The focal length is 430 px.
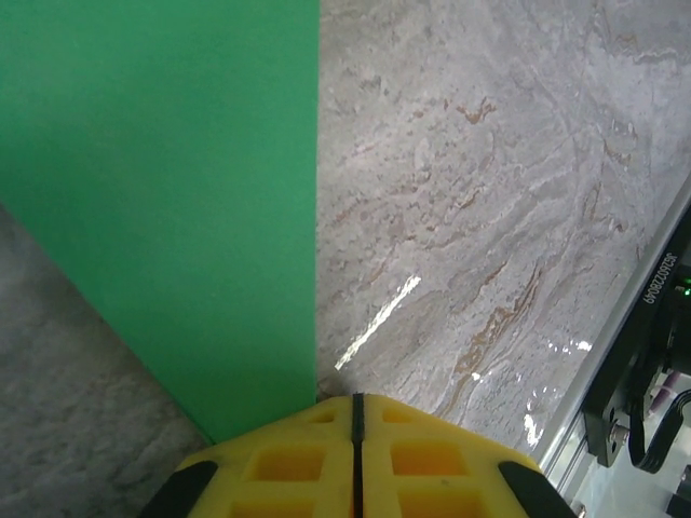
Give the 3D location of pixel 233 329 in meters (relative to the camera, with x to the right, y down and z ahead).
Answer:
(-0.019, 0.011, 0.069)

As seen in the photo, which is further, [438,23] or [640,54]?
[640,54]

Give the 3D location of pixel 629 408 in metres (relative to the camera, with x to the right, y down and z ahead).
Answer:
(0.162, 0.086, 0.243)

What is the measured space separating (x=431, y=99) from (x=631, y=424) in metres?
0.24

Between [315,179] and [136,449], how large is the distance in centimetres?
5.2

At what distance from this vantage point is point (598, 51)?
14.2 centimetres

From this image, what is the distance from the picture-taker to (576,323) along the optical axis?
0.603ft

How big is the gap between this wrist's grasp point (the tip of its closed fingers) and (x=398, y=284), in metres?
0.03

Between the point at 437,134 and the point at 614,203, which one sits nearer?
the point at 437,134

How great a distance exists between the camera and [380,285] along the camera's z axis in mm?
93

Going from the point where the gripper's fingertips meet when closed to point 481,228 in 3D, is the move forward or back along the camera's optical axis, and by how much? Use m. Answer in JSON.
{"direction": "forward", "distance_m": 0.022}

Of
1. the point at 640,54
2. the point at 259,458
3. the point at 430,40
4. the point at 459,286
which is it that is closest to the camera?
the point at 259,458

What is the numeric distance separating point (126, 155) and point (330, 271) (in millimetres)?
41

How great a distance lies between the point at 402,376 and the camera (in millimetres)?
105

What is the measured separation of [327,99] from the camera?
0.241 feet

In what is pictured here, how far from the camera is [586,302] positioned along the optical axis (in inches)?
7.36

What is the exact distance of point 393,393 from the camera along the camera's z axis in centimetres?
10.5

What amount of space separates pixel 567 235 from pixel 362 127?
111 mm

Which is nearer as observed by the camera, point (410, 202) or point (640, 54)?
point (410, 202)

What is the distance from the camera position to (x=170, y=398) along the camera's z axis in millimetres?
66

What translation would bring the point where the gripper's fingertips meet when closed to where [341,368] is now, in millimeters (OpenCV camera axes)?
(-3, -12, -3)

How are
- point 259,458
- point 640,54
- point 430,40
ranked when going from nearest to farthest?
1. point 259,458
2. point 430,40
3. point 640,54

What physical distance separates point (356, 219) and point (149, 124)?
4.1 cm

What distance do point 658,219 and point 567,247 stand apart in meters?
0.12

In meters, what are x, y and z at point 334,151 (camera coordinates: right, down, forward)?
(-0.003, -0.020, 0.077)

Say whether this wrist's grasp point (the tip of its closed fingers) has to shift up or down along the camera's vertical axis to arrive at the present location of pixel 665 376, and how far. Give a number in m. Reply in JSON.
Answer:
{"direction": "down", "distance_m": 0.043}

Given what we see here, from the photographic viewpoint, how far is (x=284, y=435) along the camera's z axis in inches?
2.79
